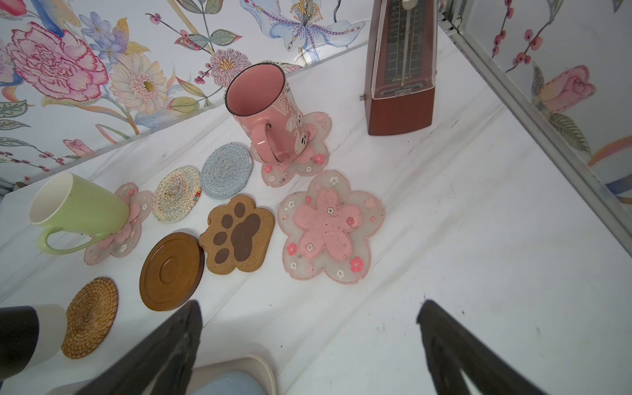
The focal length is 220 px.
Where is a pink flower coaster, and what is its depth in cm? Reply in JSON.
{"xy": [328, 218], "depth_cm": 31.6}
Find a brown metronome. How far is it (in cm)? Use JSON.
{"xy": [398, 95], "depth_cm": 29.0}
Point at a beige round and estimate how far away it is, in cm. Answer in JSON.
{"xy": [91, 313], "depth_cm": 35.5}
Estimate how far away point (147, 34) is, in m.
0.40
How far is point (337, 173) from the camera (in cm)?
33.9
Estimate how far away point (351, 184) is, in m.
0.33
